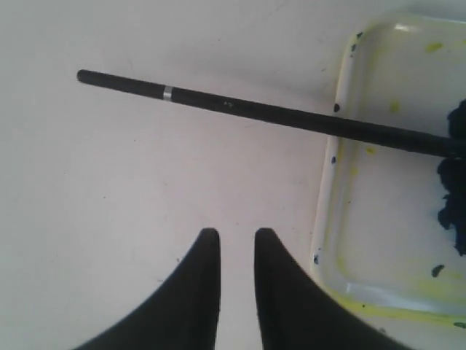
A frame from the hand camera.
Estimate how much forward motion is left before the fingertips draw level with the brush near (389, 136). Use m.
0.117 m
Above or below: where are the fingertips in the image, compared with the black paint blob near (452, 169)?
below
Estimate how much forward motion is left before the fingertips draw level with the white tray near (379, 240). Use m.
0.108 m
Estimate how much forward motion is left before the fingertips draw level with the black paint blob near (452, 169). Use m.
0.123 m
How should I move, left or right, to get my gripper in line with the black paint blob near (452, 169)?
right
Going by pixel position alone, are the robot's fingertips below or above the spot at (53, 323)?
above
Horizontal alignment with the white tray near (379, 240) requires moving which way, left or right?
right
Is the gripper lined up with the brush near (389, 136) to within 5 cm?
no
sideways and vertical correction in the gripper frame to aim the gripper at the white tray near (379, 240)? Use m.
0.098 m right / 0.065 m down
